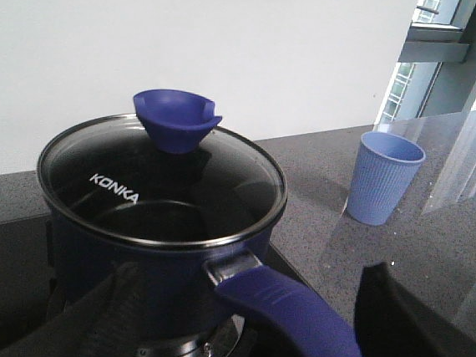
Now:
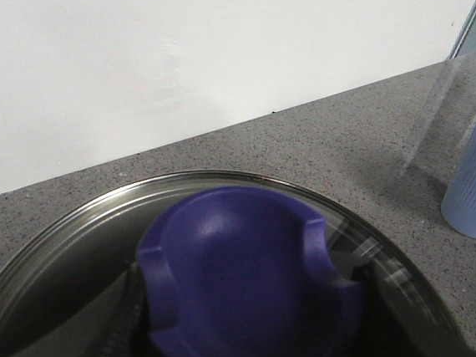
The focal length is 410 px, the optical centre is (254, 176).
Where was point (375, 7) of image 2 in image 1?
[308, 74]
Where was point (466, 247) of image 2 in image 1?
[360, 228]
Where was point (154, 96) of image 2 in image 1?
hidden
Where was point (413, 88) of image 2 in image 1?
[343, 137]
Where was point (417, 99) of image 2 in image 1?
[345, 144]
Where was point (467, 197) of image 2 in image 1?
[358, 191]
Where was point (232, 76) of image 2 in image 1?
hidden
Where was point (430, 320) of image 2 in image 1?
on the gripper
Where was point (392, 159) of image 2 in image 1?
[317, 177]
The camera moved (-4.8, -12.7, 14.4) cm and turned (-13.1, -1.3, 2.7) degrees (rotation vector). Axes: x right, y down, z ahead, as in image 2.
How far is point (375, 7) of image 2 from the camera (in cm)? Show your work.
Same point in image 1: (308, 74)
Lens distortion: small
Without the rotation = (308, 74) rotated by (13.1, 1.3, -2.7) degrees = (315, -37)
Parallax in x = 315 − 375 = -60 px
Pixels from centre = 315 − 254 = 61 px
Depth = (focal length × move right − pixels from centre × move ahead) / parallax = (410 × (-4.8) − 61 × 14.4) / (-60) = (-1968 − 878.4) / (-60) = -2846.4 / (-60) = 47.4 cm
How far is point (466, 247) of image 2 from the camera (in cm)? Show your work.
Same point in image 1: (360, 228)
Lens distortion: small
Without the rotation = (360, 228) rotated by (13.1, 1.3, -2.7) degrees = (370, 129)
Parallax in y = 129 − 247 = -118 px
Pixels from centre = 129 − 176 = -47 px
Depth = (focal length × move down − pixels from centre × move ahead) / parallax = (410 × (-12.7) − (-47) × 14.4) / (-118) = (-5207 − (-676.8)) / (-118) = -4530.2 / (-118) = 38.4 cm
